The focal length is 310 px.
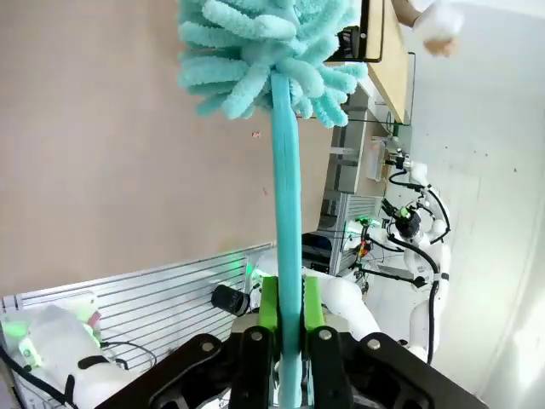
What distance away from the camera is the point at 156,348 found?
2.606 feet

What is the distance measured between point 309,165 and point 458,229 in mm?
2828

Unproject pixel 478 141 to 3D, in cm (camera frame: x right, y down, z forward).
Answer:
(229.0, -88.2, 295.3)

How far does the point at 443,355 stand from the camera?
324.4cm

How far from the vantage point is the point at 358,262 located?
2.655 meters

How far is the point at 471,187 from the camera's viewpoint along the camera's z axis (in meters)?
3.028

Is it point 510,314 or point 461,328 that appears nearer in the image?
point 510,314

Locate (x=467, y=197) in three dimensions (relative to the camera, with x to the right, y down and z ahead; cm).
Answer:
(214.8, -24.4, 306.2)

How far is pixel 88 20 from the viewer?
33.5cm

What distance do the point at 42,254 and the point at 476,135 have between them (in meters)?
3.834

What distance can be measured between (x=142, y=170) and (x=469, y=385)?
4321 mm

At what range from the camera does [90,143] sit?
0.408m

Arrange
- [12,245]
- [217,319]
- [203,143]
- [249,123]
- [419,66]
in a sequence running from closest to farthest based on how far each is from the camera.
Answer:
1. [12,245]
2. [203,143]
3. [249,123]
4. [217,319]
5. [419,66]

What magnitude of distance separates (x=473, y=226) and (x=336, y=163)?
1773mm

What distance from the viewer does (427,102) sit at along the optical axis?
321.6 centimetres

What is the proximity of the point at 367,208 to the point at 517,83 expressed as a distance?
2481 millimetres

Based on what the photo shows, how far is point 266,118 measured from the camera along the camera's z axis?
820 mm

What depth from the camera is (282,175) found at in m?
0.123

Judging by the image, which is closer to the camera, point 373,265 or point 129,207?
point 129,207

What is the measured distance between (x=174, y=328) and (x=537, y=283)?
3.341 metres

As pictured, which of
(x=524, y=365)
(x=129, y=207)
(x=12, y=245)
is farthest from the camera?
(x=524, y=365)

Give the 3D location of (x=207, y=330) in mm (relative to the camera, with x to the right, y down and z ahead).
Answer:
(-246, 383, 992)

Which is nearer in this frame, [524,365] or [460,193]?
[524,365]
